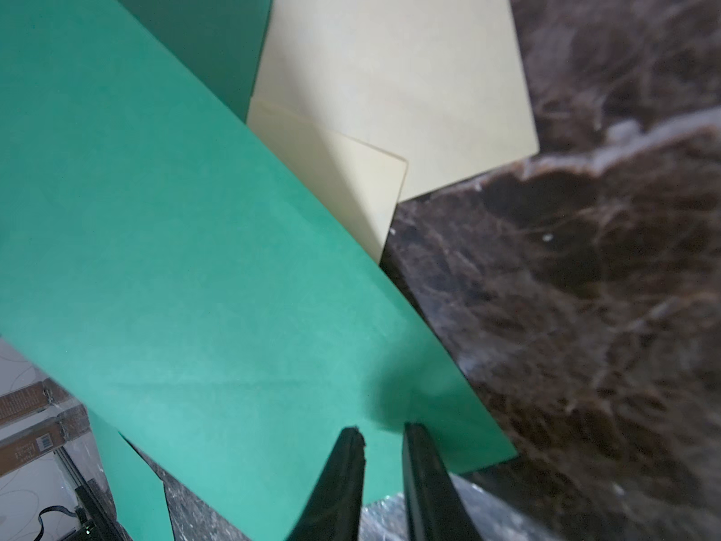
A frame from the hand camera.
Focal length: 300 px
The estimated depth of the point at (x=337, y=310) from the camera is 9 centimeters.
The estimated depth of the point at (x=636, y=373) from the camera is 6 centimeters.
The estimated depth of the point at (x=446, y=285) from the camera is 8 centimeters.
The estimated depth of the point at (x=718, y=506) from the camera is 6 centimeters.
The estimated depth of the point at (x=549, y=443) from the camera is 7 centimeters.
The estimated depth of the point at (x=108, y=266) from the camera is 12 centimeters.
